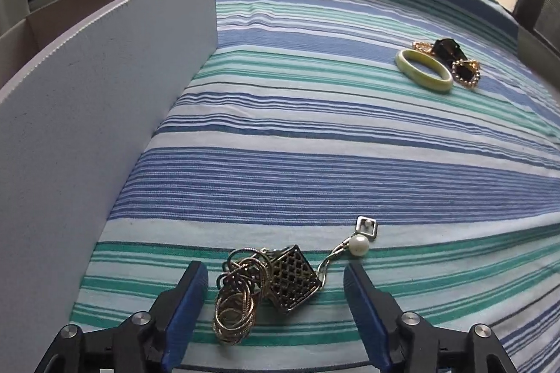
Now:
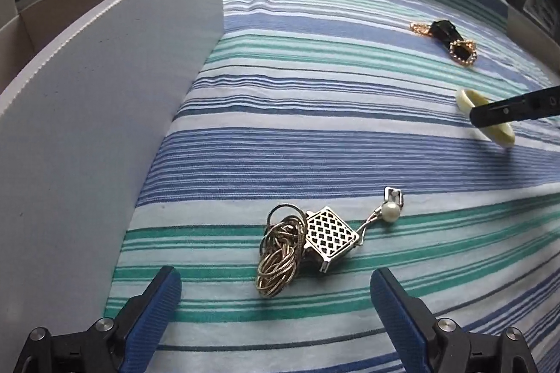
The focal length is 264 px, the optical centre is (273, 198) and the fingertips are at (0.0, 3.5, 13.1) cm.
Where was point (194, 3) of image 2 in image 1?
[186, 16]
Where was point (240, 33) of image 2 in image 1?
[232, 49]
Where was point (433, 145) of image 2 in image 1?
[420, 171]
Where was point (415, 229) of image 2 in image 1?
[386, 263]
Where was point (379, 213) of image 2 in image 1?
[346, 245]
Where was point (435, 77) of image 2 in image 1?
[433, 98]
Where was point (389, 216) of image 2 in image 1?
[357, 250]
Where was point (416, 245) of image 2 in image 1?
[386, 281]
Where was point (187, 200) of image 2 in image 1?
[153, 218]
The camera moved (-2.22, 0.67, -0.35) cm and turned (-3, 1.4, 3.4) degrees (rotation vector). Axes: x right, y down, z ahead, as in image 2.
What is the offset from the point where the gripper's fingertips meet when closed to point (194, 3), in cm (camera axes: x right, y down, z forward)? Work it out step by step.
In image 1: (186, 16)
Lens distortion: too large to triangulate
Depth: about 15.3 cm
Right of the camera: about -6.0 cm
Down from the camera: about -14.9 cm
Offset = (right, down, depth) - fingertips = (-6.0, -14.9, 15.3) - (0.0, 3.5, 13.1) = (-6.0, -18.4, 2.2) cm
If I closed now, would that point be between the fingertips? no
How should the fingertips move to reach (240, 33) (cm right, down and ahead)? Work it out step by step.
In image 1: (232, 49)
Lens distortion: noticeable, but triangulation still works here
Corrected for the turn = (232, 49) rotated by (3, -1.4, -3.4) degrees = (214, 32)
Disparity in x = 214 - 240 = -26 px
Pixels from centre = 214 - 273 = -59 px
Depth = (focal length * move right - pixels from centre * move ahead) / disparity = (264 * (-2.22) - (-59) * (-0.35)) / (-26) = (-586.08 - 20.65) / (-26) = -606.73 / (-26) = 23.3 cm
Right of the camera: about -3.4 cm
Down from the camera: about -17.1 cm
Offset = (right, down, depth) - fingertips = (-3.4, -17.1, 23.3) - (0.0, 3.5, 13.1) = (-3.4, -20.6, 10.2) cm
If I closed now, would that point be between the fingertips? no
